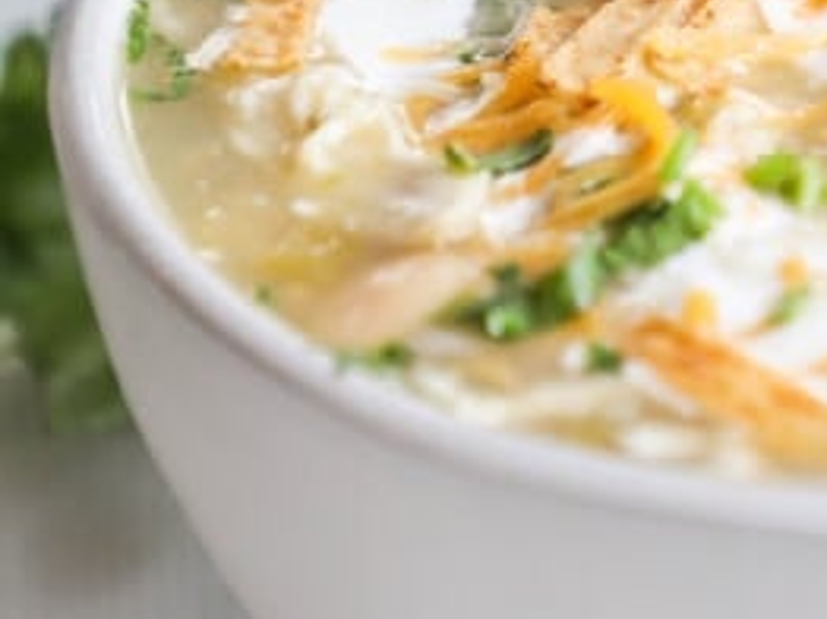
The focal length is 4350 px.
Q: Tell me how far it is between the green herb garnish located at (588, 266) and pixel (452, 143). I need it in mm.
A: Roughly 23 mm in a straight line.
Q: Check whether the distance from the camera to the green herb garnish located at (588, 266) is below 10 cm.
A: no
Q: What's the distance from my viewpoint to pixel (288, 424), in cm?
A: Pixel (288, 424) sits about 32.8 cm away.
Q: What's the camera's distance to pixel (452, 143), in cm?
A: Roughly 35.6 cm from the viewpoint.
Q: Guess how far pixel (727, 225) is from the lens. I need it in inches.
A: Depth: 13.5 in.
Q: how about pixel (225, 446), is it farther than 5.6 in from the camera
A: yes
